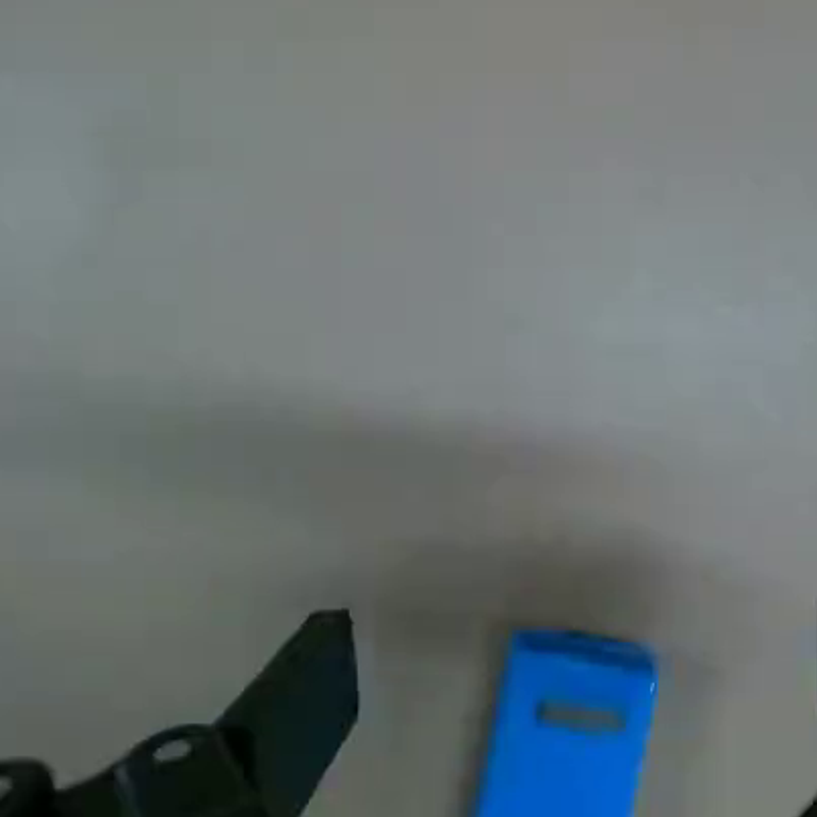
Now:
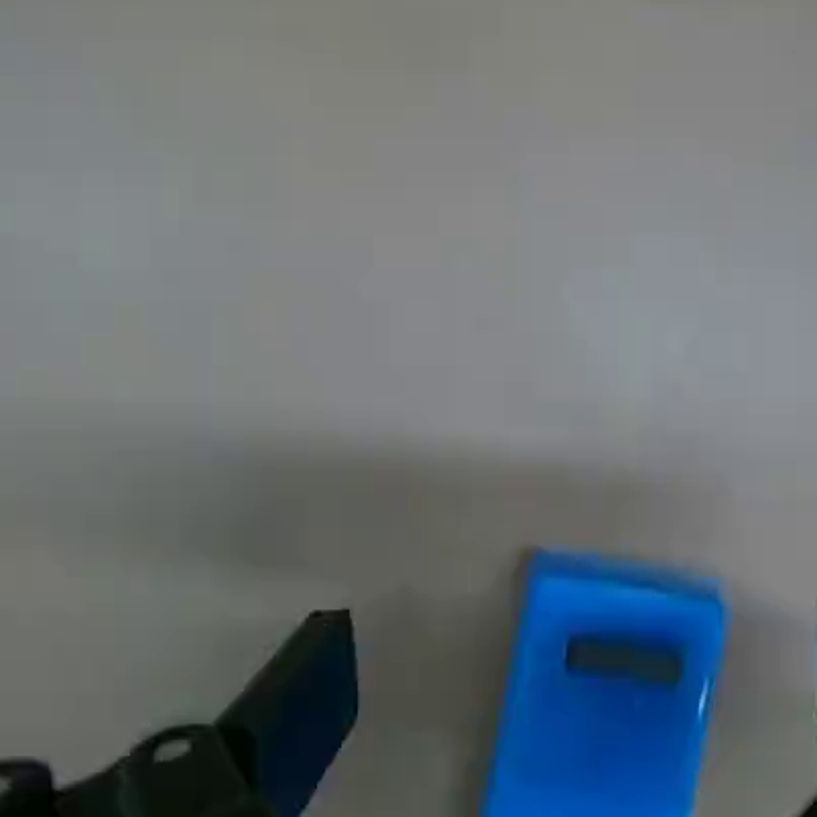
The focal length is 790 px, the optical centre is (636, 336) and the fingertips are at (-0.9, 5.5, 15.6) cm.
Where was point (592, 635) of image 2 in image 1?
[556, 697]
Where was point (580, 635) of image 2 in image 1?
[547, 697]
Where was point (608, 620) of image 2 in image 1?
[568, 687]
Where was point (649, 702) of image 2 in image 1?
[598, 746]
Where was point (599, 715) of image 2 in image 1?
[561, 756]
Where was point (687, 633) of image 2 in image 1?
[629, 696]
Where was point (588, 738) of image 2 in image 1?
[552, 773]
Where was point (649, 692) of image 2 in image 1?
[598, 739]
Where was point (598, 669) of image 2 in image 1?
[561, 721]
